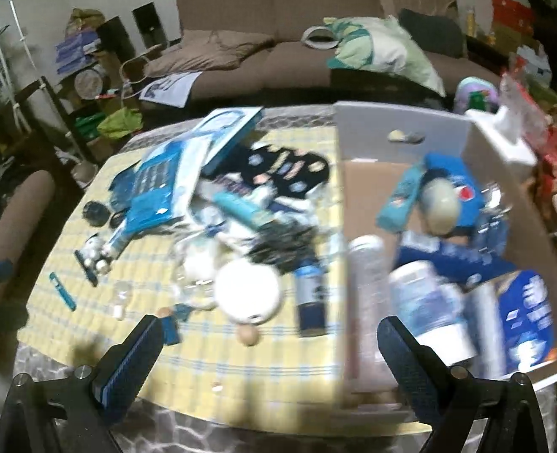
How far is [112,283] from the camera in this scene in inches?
13.19

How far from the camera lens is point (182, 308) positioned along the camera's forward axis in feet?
0.94

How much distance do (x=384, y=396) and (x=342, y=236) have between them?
0.669 feet

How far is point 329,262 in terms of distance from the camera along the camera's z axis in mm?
312

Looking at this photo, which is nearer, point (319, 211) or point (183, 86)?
point (319, 211)

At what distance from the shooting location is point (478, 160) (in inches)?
12.69

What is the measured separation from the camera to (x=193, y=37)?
113.6 cm

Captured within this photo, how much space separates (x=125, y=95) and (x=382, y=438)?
153.1 centimetres

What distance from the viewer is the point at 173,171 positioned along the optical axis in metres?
0.39

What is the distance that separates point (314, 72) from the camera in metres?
0.89

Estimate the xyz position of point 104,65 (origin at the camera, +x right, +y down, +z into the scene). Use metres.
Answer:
(-1.114, -1.074, 1.178)

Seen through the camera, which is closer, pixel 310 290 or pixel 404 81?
pixel 310 290

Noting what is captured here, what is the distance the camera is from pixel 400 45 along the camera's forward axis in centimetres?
73.6

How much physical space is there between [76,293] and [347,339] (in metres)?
0.42

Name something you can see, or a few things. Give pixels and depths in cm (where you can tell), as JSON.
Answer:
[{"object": "worktop", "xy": [260, 386], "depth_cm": 23.0}, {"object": "cardboard box", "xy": [539, 229]}, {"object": "blue package", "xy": [465, 199], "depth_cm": 31.6}]

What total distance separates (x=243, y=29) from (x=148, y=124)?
0.77m

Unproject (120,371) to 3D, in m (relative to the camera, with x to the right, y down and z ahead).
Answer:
(-0.051, 0.046, 0.062)

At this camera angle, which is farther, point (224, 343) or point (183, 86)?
point (183, 86)
